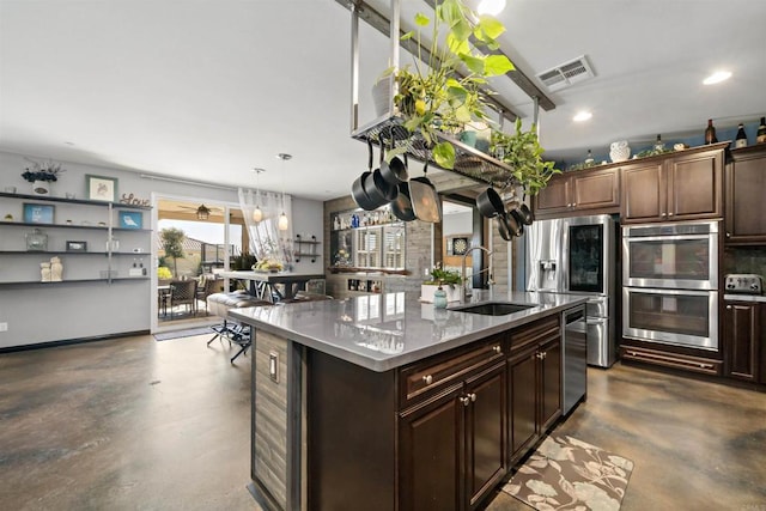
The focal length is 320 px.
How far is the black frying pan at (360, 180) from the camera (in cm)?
175.9
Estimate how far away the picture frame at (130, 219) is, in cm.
510.9
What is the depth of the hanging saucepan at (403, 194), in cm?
186.1
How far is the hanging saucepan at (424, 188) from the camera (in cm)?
185.9
